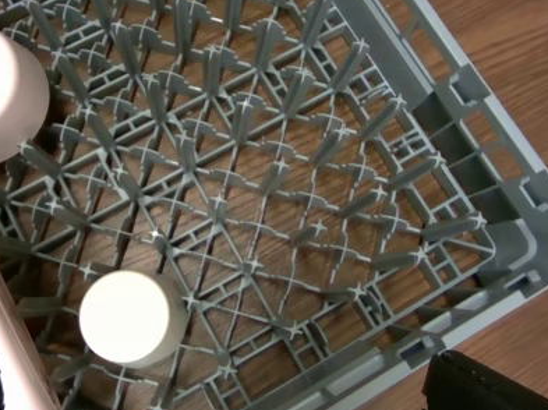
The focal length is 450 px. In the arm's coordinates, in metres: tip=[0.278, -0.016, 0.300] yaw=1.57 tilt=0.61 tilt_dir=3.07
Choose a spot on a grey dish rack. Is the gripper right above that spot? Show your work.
Grey dish rack: at (197, 191)
Spot straight below the gripper: (199, 314)
Error right in the image ≈ -0.003 m
Error up in the image ≈ 0.108 m
Image right, in the arm's axes = (cos(yaw), sin(yaw)) = (cos(1.57), sin(1.57)) = (0.001, 1.000)
Image up, in the arm's axes = (-sin(yaw), cos(yaw)) = (-1.000, 0.001)
Move = error right × image right + error up × image up = -0.003 × (0.001, 1.000) + 0.108 × (-1.000, 0.001) = (-0.108, -0.003) m
Goal = tip + move = (0.278, -0.016) + (-0.108, -0.003) = (0.170, -0.019) m
Length of the move = √((-0.108)² + (-0.003)²) = 0.108 m
Lined up (within 0.02 m)? 0.108 ≥ 0.02, so no
